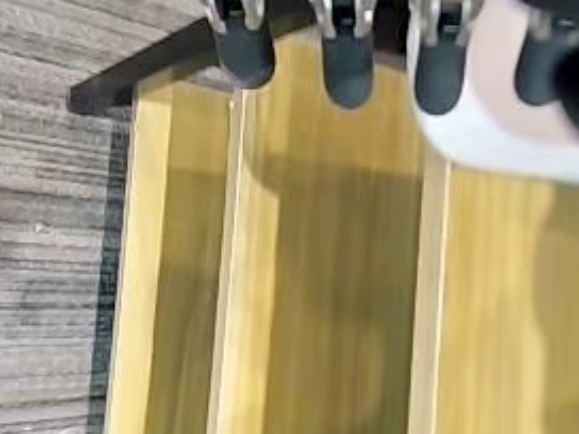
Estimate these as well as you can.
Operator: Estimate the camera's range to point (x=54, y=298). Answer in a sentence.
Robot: The camera is 25.0 in from point (x=54, y=298).
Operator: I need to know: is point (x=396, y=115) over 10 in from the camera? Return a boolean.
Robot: true
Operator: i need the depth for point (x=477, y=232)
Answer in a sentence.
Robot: Its depth is about 10.5 in.
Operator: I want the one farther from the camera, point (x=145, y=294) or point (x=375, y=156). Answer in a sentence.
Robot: That's point (x=145, y=294).
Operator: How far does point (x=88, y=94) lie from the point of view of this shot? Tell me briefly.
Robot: Approximately 23.5 in.
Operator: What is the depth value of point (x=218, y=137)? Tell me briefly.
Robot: Estimated at 23.3 in.
